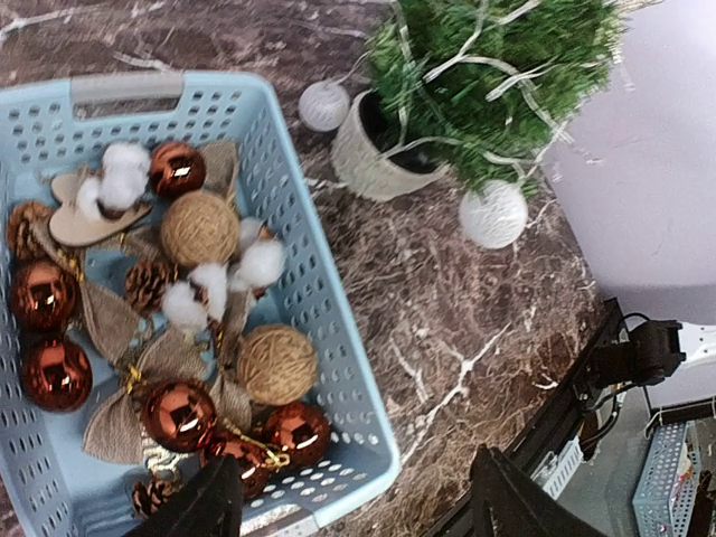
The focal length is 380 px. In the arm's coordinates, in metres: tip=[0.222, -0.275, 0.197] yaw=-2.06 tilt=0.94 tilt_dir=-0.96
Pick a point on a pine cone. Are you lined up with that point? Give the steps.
Pine cone: at (24, 245)
Where the gripper would land, going straight down: (226, 439)
Offset right in the image: about -0.150 m
Offset up in the image: about 0.101 m
Image right, in the arm's axes = (cos(yaw), sin(yaw)) = (cos(-2.06), sin(-2.06)) = (-0.470, -0.883)
Image up, in the arm's axes = (-sin(yaw), cos(yaw)) = (0.883, -0.470)
Move = offset right * image right + offset up * image up = -0.150 * (-0.470, -0.883) + 0.101 * (0.883, -0.470) = (0.160, 0.085) m
Goal = tip + move = (0.222, -0.275) + (0.160, 0.085) = (0.382, -0.190) m
Length of the move = sqrt(0.160^2 + 0.085^2) = 0.181 m
Lined up (within 0.02 m)? 0.181 >= 0.02, so no
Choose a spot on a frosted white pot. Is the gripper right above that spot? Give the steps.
Frosted white pot: at (369, 173)
Where the gripper would land, going straight down: (226, 439)
Offset right in the image: about 0.107 m
Offset up in the image: about 0.225 m
Image right, in the arm's axes = (cos(yaw), sin(yaw)) = (cos(-2.06), sin(-2.06)) = (-0.470, -0.883)
Image up, in the arm's axes = (-sin(yaw), cos(yaw)) = (0.883, -0.470)
Move = offset right * image right + offset up * image up = 0.107 * (-0.470, -0.883) + 0.225 * (0.883, -0.470) = (0.148, -0.200) m
Goal = tip + move = (0.222, -0.275) + (0.148, -0.200) = (0.370, -0.475) m
Length of the move = sqrt(0.148^2 + (-0.200)^2) = 0.249 m
Lined up (within 0.02 m)? 0.249 >= 0.02, so no
